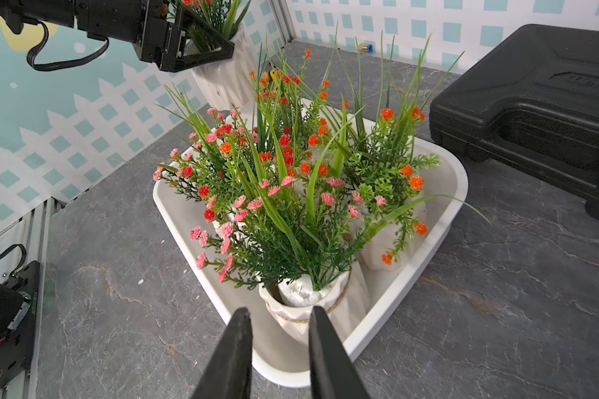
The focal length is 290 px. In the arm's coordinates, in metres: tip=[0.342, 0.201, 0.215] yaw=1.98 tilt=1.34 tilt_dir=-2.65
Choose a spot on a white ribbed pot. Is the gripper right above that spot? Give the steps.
White ribbed pot: at (344, 303)
Going straight down, the gripper lands: below the picture
Offset right in the picture: about 0.004 m
Offset up in the picture: about 0.069 m
Picture right, in the arm's axes = (cos(yaw), sin(yaw)) = (cos(1.98), sin(1.98)) = (-0.398, 0.917)
Picture up, in the arm's axes = (-sin(yaw), cos(yaw)) = (-0.917, -0.398)
Move = offset right * picture right + offset up * picture up = 0.004 * (-0.398, 0.917) + 0.069 * (-0.917, -0.398) = (-0.065, -0.024) m
Target = tip + move = (0.342, 0.201) + (-0.065, -0.024) = (0.277, 0.177) m
Distance to move = sqrt((-0.065)^2 + (-0.024)^2) = 0.069 m
Lined up (within 0.02 m)? 0.069 >= 0.02, so no
